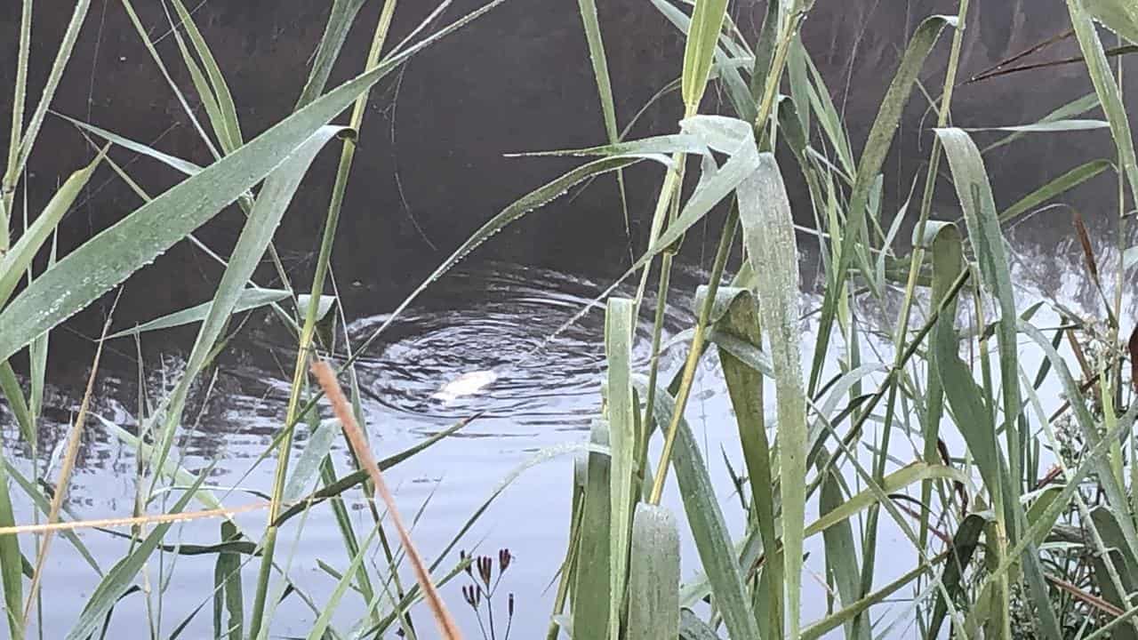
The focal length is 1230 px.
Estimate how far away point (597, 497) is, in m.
1.047
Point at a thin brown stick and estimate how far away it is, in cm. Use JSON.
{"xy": [68, 467], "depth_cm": 104.3}
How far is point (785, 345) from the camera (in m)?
0.811
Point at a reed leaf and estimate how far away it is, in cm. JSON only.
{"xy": [782, 345], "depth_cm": 81.1}
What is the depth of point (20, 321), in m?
0.735
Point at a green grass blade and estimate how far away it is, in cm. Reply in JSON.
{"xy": [872, 170], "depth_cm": 112.2}
